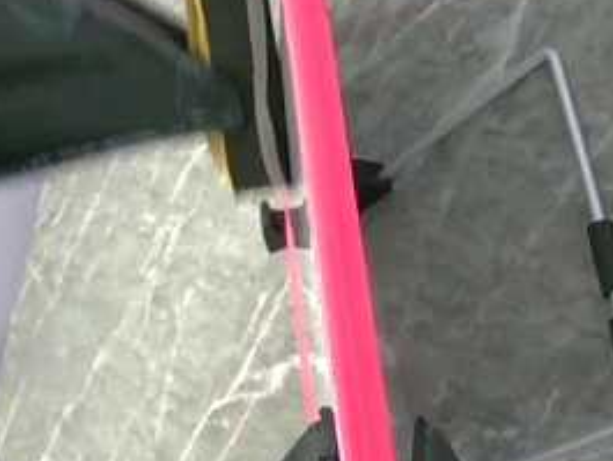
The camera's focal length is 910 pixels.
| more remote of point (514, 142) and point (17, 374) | Point (17, 374) |
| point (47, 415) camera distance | 71.4 centimetres |
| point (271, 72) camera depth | 25.4 centimetres |
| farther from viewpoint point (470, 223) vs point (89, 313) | Point (89, 313) |
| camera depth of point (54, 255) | 74.3 centimetres |
